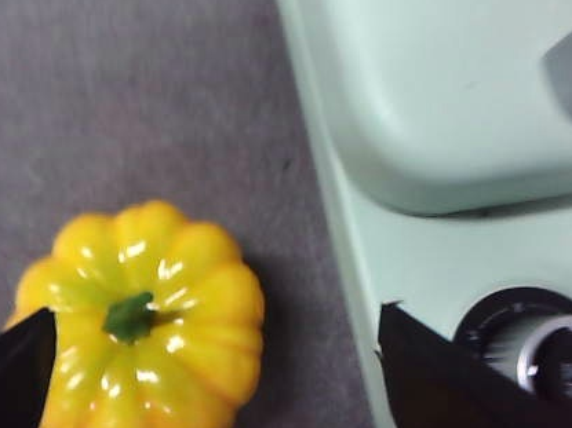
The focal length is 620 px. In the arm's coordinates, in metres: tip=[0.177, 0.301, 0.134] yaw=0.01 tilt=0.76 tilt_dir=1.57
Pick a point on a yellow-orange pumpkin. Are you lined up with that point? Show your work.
Yellow-orange pumpkin: at (144, 332)
Where the gripper would land if it went straight down: (214, 358)
Error right in the image ≈ -0.021 m
Error up in the image ≈ 0.006 m
Image right, in the arm's axes = (cos(yaw), sin(yaw)) = (cos(0.01), sin(0.01)) = (1.000, 0.010)
Image up, in the arm's axes = (-sin(yaw), cos(yaw)) = (-0.010, 1.000)
Move = error right × image right + error up × image up = -0.021 × (1.000, 0.010) + 0.006 × (-0.010, 1.000) = (-0.021, 0.006) m
Goal = tip + move = (0.177, 0.301) + (-0.021, 0.006) = (0.156, 0.307) m
Length of the move = √((-0.021)² + 0.006²) = 0.022 m
Lined up (within 0.02 m)? 0.022 ≥ 0.02, so no
